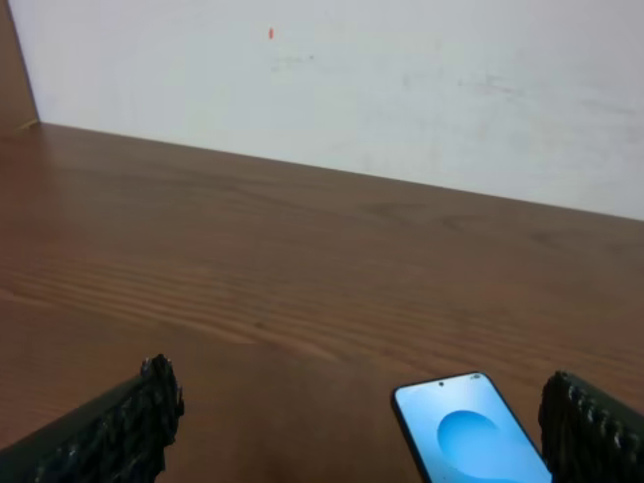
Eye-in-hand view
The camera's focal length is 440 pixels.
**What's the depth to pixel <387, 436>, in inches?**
11

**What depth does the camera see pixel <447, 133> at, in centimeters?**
57

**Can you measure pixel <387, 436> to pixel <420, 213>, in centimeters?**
31

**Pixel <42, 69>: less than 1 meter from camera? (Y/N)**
Y

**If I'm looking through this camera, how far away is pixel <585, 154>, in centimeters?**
54

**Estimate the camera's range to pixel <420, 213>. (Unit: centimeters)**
53

